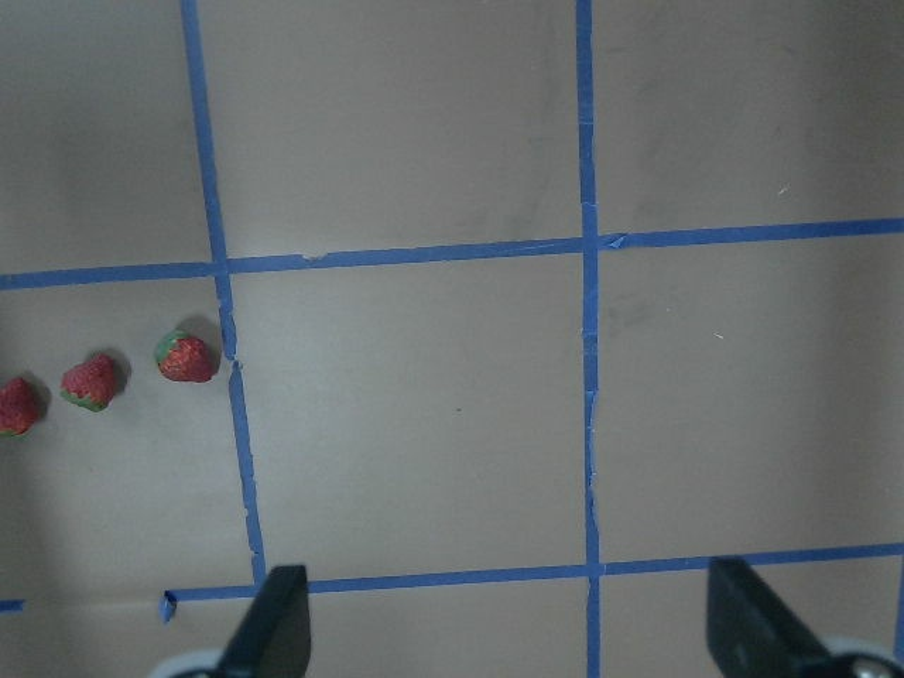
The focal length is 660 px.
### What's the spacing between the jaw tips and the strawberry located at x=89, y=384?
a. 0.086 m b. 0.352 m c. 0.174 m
b

